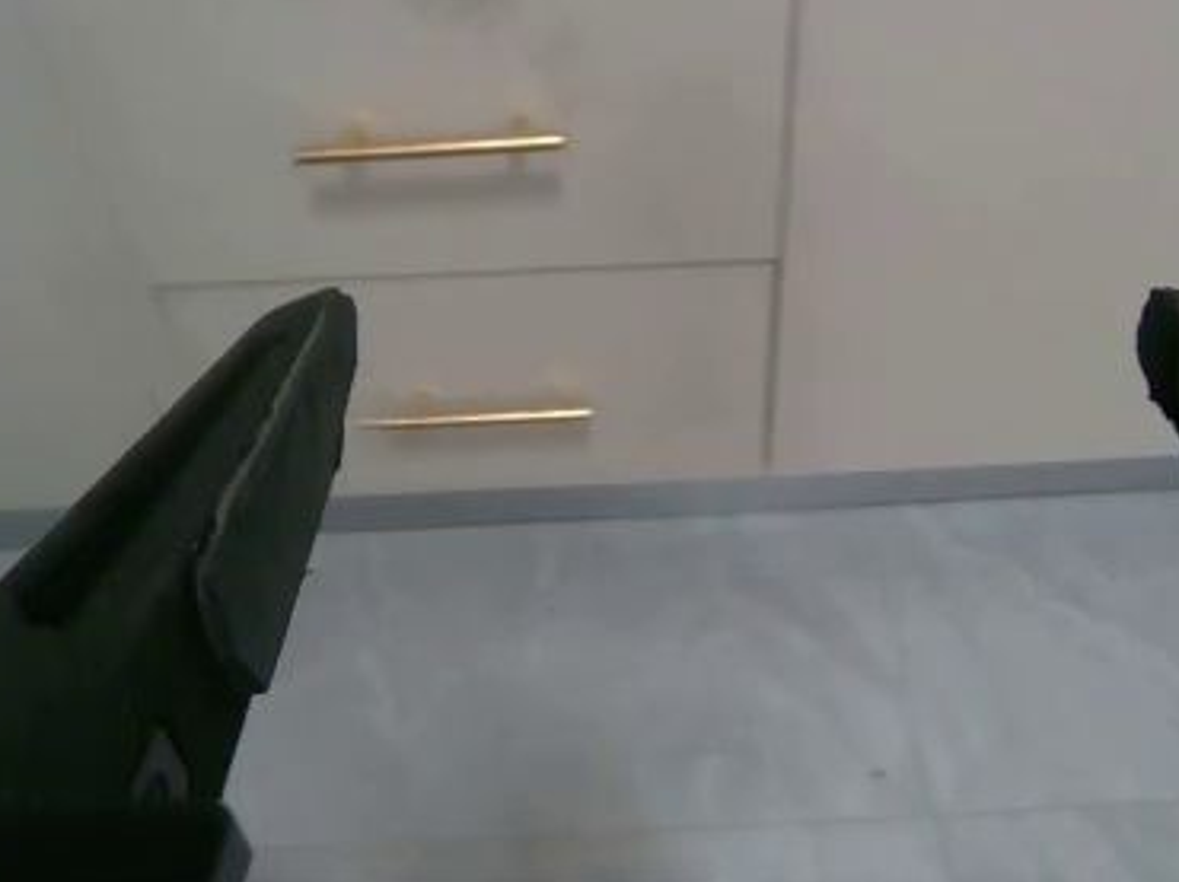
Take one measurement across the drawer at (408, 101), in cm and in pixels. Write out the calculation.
Physical size ~ 41.0 cm
Edge pixels: (78, 115), (782, 86)
Apparent size = sqrt((782 - 78)**2 + (115 - 86)**2) = 705 px
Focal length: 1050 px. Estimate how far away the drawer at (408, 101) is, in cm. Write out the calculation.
Depth = focal length * physical size / apparent size = 1050 * 41.0 / 705 = 61.1 cm
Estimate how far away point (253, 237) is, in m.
0.669
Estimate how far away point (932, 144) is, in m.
0.662
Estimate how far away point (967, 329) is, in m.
0.778
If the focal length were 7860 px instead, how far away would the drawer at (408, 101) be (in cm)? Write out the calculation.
Depth = focal length * physical size / apparent size = 7860 * 41.0 / 705 = 457.1 cm
